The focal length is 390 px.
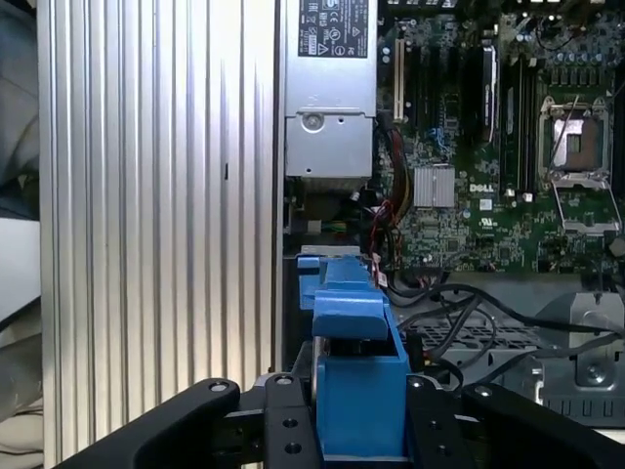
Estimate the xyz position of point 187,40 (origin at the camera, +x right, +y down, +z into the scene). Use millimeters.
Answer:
(-142, -228, 438)

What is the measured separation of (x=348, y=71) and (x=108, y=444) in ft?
0.858

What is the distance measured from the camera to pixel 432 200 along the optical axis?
0.416 m

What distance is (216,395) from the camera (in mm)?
107

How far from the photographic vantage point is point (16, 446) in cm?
58.3

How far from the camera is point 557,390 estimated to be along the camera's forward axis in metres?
0.345

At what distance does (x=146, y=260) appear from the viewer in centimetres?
44.4

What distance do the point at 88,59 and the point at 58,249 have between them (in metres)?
0.223

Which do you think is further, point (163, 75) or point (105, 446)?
point (163, 75)

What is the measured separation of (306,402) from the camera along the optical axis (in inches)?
4.19

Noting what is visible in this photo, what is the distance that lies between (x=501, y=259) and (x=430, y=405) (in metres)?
0.364

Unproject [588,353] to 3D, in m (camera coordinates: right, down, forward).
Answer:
(0.249, 0.102, 0.344)

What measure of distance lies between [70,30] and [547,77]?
538mm

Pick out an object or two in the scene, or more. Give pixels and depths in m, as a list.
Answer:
- disk (355, 343): 0.111 m

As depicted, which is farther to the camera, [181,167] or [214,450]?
[181,167]

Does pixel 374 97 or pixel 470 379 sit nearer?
pixel 374 97

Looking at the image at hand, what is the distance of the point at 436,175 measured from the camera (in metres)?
0.415

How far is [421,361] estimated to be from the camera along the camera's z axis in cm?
23.5
